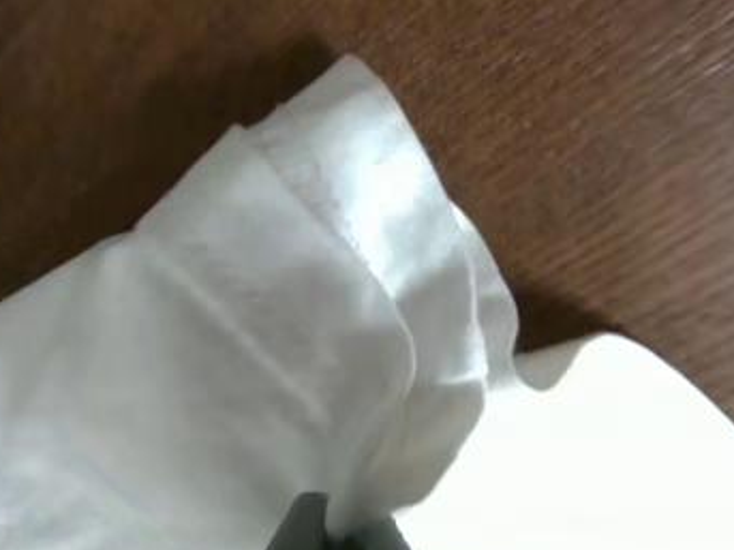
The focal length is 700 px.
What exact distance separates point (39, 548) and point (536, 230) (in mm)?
117

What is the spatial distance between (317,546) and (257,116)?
7.4 centimetres

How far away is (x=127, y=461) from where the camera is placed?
12.8 cm

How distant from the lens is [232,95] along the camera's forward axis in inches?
4.71

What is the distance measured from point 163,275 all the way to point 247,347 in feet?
0.062

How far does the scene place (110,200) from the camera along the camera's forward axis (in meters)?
0.130

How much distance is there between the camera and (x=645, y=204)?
113mm

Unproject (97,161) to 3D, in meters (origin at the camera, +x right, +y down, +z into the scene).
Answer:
(-0.051, -0.021, 0.128)

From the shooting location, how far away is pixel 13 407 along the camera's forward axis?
13.2 cm

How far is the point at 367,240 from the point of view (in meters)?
0.109

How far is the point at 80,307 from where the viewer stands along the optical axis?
12.4 cm

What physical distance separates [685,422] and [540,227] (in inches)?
1.54

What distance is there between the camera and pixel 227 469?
0.403 feet

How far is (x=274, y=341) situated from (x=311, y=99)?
40 millimetres

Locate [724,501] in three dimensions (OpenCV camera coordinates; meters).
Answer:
(0.059, 0.037, 0.116)

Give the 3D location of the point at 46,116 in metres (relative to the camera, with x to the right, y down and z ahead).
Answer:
(-0.060, -0.030, 0.127)

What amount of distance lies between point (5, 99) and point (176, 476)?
78 millimetres

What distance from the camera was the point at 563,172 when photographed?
114 millimetres
